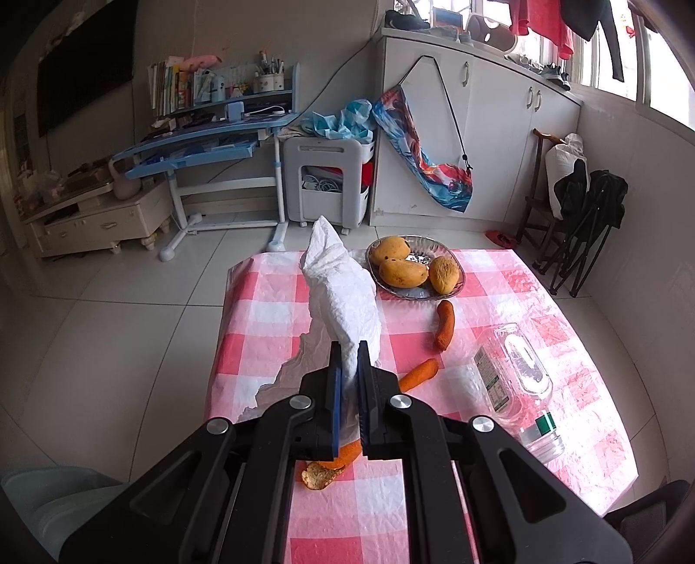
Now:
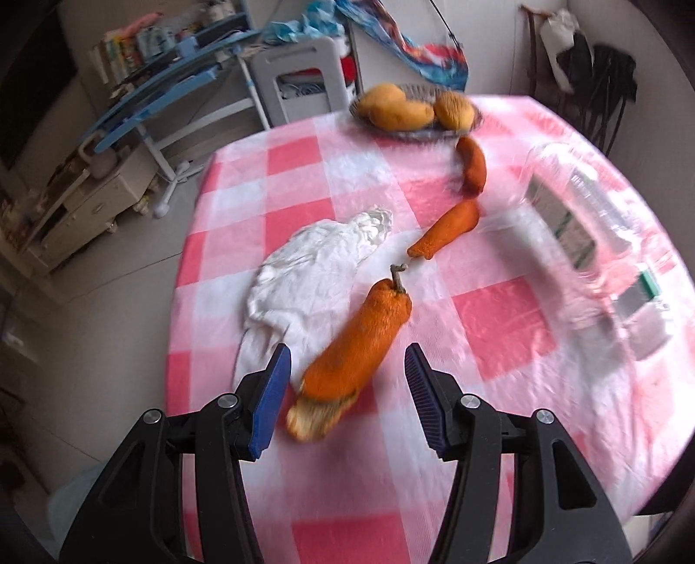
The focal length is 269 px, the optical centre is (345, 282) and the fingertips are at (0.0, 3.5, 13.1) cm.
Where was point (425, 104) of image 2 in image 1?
[423, 264]
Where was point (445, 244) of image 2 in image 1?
[409, 389]
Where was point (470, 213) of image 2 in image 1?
[431, 369]
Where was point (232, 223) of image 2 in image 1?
[266, 336]
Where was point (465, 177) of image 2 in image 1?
[436, 339]
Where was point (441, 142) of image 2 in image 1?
[427, 302]
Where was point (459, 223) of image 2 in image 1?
[422, 376]
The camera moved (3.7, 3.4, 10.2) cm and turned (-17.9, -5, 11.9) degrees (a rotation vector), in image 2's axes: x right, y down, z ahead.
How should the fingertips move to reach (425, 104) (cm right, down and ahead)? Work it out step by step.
Same point in image 1: (423, 264)
Lens distortion: too large to triangulate
Depth by eye ≈ 23.2 cm
Right of the camera ≈ 8.6 cm
Down from the camera ≈ -19.0 cm
From the fingertips = (right, down, depth) − fingertips = (8.6, -19.0, 23.2) − (0.0, 3.5, 13.1) = (8.6, -22.5, 10.1) cm
Between the fingers? no
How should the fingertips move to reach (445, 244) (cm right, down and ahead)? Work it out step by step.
Same point in image 1: (409, 389)
Lens distortion: too large to triangulate
Depth by eye ≈ 16.3 cm
Right of the camera ≈ 6.4 cm
Down from the camera ≈ -2.4 cm
From the fingertips = (right, down, depth) − fingertips = (6.4, -2.4, 16.3) − (0.0, 3.5, 13.1) = (6.4, -5.9, 3.2) cm
Between the fingers? no
